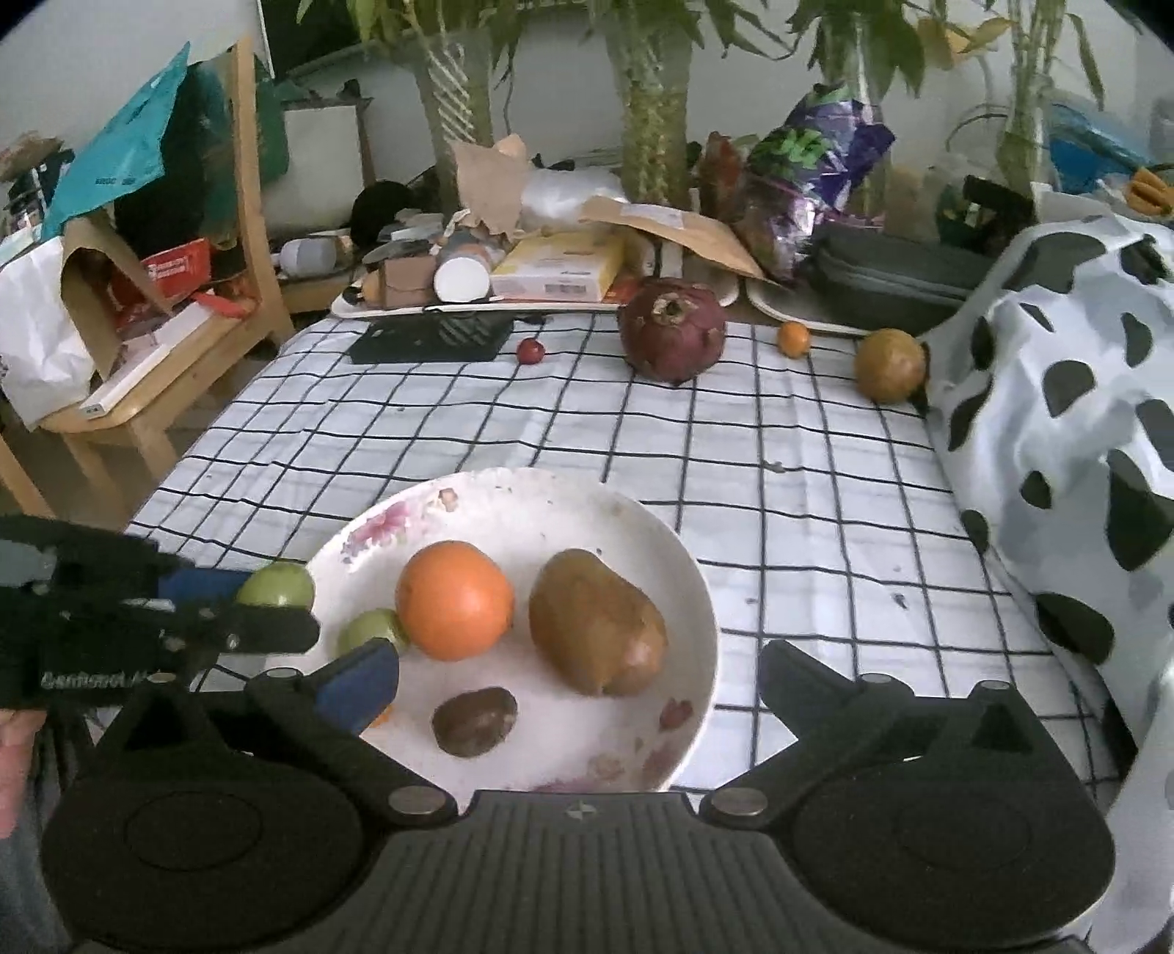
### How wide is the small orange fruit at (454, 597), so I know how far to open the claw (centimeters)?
roughly 4.8 centimeters

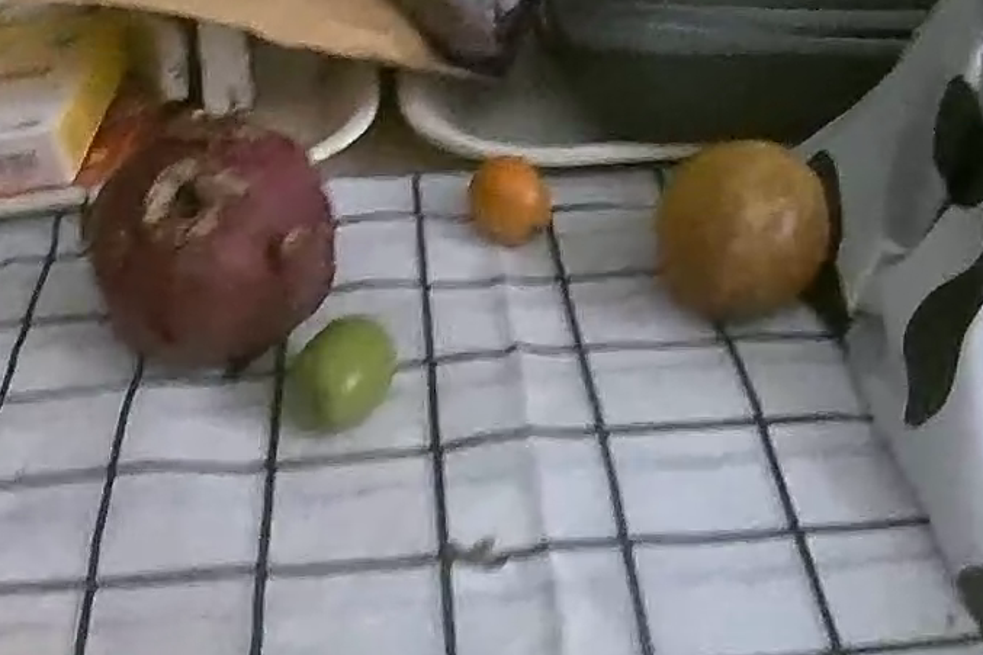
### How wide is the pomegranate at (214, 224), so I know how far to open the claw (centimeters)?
roughly 7.2 centimeters

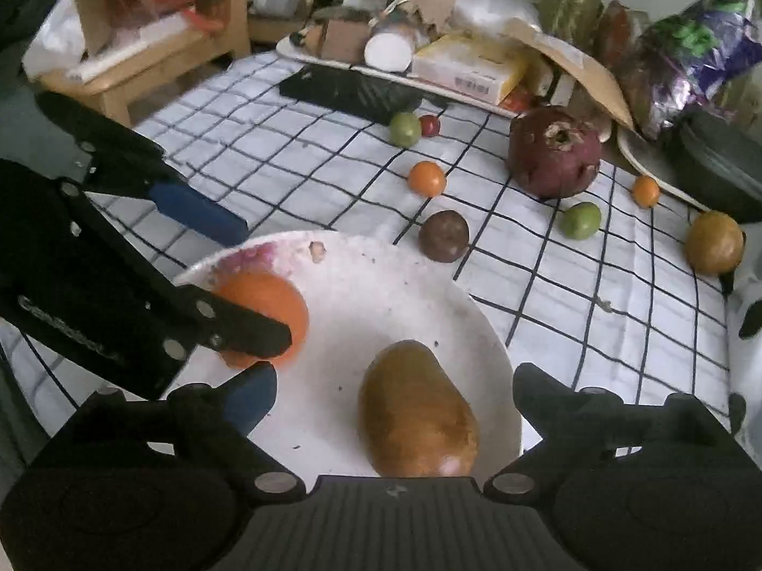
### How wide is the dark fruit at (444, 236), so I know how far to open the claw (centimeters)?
roughly 3.3 centimeters

